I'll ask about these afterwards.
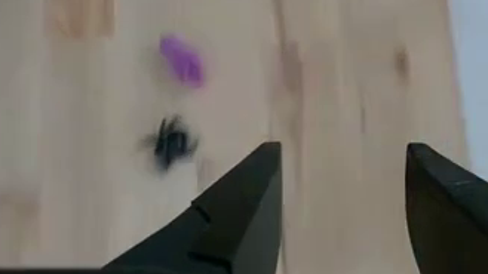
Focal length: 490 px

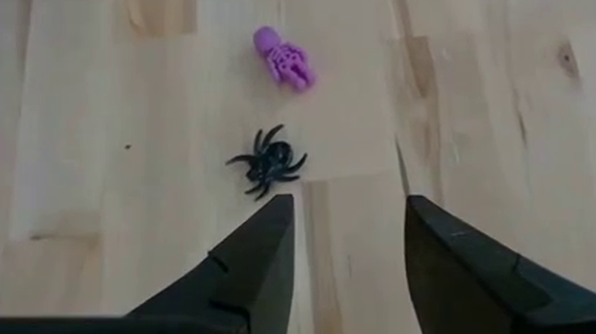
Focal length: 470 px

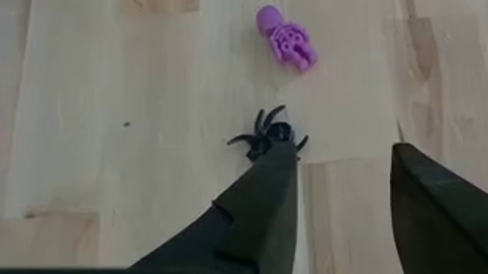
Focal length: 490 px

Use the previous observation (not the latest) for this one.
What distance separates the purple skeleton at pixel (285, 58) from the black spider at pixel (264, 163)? 1.9 inches or so.
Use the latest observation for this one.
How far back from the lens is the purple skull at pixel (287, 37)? 8.6 inches, roughly.
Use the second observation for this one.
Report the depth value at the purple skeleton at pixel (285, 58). The depth is 8.3 inches.
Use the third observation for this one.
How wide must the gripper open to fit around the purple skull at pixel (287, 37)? That'd be about 0.7 inches.
